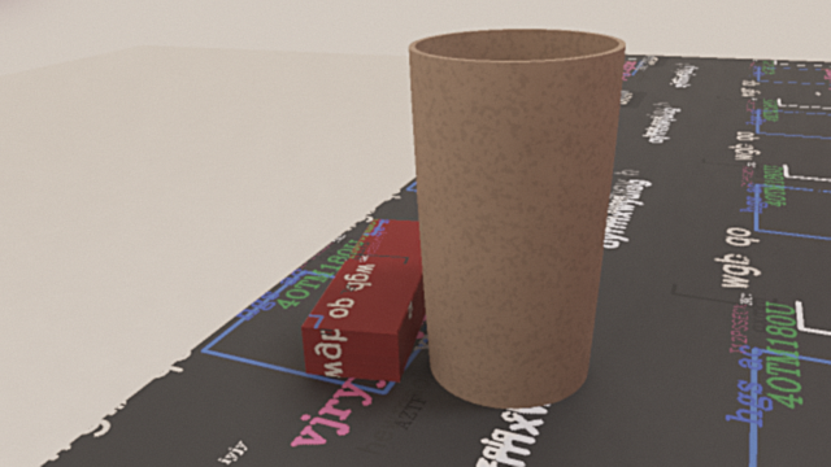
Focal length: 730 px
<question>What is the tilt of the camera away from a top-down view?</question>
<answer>67 deg</answer>
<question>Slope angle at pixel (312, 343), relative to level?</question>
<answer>90 deg</answer>
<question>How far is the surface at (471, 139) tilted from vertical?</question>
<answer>2 deg</answer>
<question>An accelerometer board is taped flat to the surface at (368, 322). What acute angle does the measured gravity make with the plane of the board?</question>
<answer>90 deg</answer>
